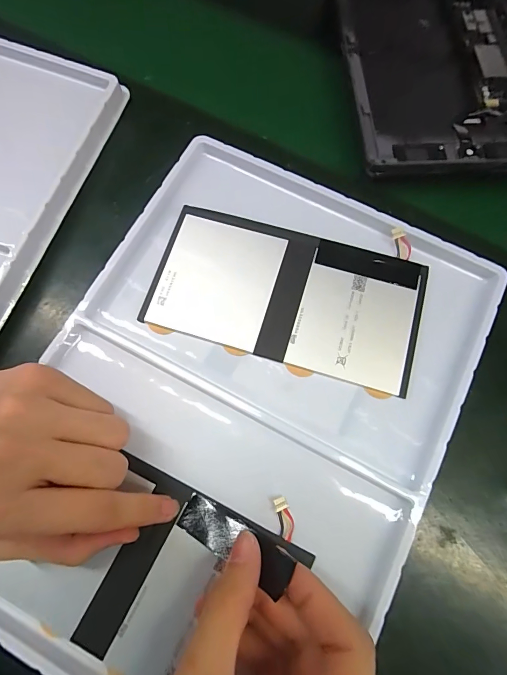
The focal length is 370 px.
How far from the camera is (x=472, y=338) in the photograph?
0.23 metres

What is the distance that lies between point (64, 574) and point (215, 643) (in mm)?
100

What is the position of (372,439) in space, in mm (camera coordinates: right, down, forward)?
(72, 61, 221)

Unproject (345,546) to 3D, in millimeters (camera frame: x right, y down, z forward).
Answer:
(51, 115, 203)

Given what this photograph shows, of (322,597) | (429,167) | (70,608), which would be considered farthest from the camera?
(429,167)

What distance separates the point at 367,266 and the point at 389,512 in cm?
15.3

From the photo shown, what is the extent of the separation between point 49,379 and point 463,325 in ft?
0.79

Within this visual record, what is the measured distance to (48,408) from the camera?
0.17 metres

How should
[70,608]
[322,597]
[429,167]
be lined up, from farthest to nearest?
[429,167]
[70,608]
[322,597]

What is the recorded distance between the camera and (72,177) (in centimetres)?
27.3

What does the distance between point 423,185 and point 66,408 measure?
0.30m

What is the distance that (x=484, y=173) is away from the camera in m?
0.28

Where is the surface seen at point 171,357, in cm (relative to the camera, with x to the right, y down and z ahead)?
(-5.2, 1.3, 23.6)

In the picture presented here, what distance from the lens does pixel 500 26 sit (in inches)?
12.97

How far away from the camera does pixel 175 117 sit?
12.48 inches

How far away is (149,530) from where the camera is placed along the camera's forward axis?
20.3 centimetres

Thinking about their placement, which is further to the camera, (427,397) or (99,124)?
(99,124)

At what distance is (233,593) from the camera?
6.42 inches

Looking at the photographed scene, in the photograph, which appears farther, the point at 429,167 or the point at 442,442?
the point at 429,167

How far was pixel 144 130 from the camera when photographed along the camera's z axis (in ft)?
1.03

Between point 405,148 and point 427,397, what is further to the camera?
point 405,148

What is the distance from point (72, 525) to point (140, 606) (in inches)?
2.76
